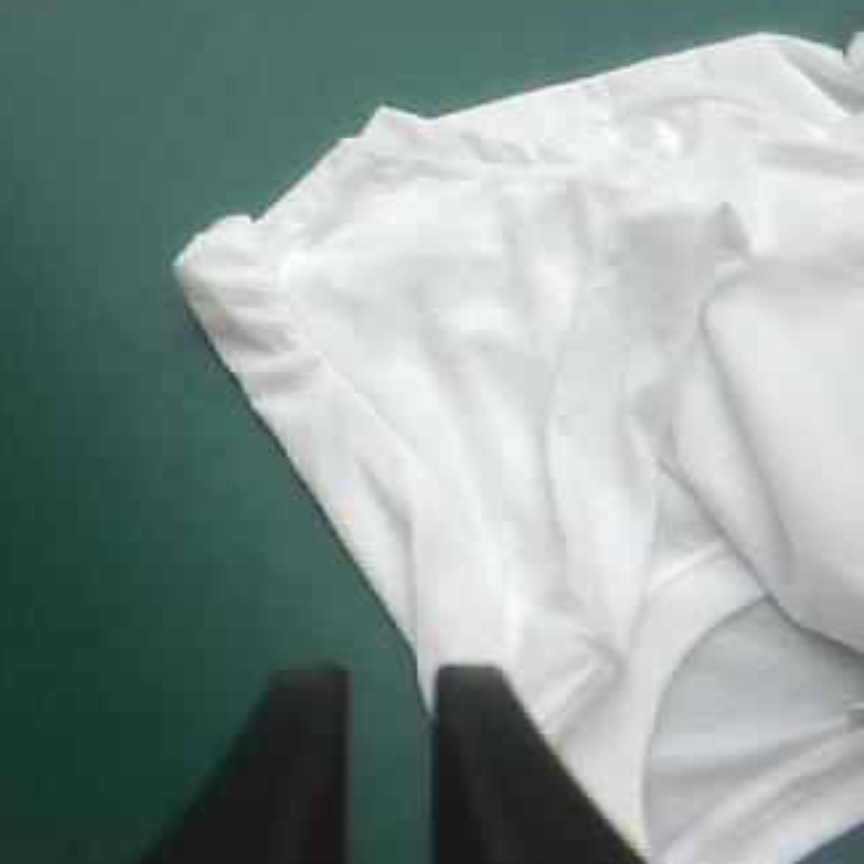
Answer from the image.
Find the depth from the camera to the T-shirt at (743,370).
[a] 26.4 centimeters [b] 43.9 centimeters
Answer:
[b] 43.9 centimeters
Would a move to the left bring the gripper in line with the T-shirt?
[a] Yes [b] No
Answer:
[b] No
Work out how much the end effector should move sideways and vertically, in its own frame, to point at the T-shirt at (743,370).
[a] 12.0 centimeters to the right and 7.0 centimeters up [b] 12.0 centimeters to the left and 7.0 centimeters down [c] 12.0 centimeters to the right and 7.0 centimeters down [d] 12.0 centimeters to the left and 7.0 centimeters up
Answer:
[c] 12.0 centimeters to the right and 7.0 centimeters down
